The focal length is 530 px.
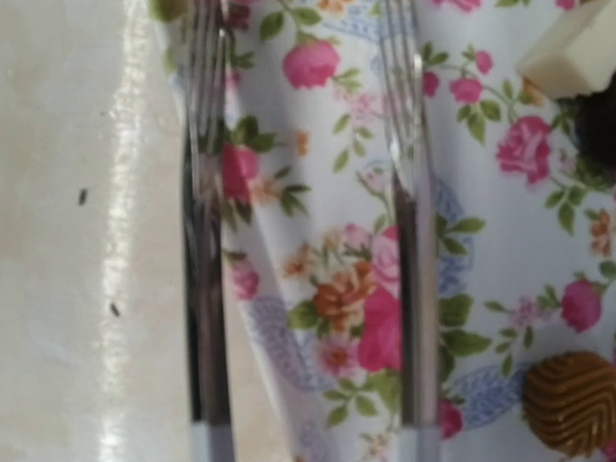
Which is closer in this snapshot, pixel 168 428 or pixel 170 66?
pixel 170 66

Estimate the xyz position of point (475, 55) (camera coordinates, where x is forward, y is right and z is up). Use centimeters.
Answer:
(14.4, 4.8, 5.0)

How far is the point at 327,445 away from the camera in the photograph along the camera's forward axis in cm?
14.7

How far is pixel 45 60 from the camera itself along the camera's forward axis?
145mm

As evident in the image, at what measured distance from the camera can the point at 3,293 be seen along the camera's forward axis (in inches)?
5.78

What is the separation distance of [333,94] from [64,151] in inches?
3.15

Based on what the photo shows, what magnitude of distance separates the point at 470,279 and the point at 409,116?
49 millimetres

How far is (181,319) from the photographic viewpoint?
149mm

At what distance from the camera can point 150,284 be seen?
148mm

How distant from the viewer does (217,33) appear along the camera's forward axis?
14.2 centimetres

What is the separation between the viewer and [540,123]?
145 mm

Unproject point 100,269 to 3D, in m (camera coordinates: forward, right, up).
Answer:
(0.147, -0.060, -0.011)

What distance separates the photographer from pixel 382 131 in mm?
144

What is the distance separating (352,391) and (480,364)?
38 mm

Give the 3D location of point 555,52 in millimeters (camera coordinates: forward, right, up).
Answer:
(124, 64, 46)

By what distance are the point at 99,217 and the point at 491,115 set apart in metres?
0.116

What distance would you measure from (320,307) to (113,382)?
0.066 meters

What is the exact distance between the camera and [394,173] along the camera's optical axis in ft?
0.469

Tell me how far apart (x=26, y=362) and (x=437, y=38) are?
0.156 m
